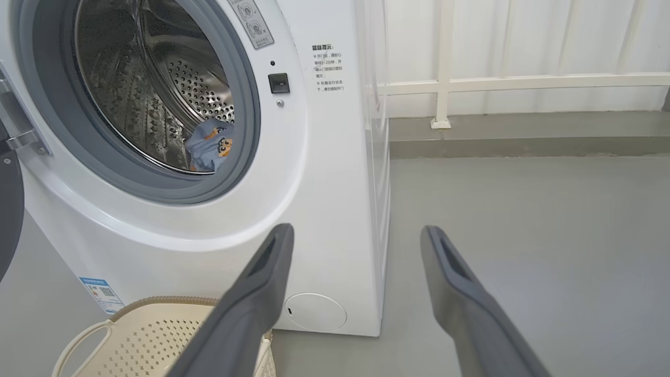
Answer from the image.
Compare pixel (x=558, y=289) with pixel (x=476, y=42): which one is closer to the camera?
Looks like pixel (x=558, y=289).
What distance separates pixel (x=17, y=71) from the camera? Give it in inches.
Looks like 15.9 inches.
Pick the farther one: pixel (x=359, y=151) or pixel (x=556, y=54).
Pixel (x=556, y=54), I'd say.
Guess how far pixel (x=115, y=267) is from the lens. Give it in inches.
Pixel (x=115, y=267) sits about 22.4 inches away.
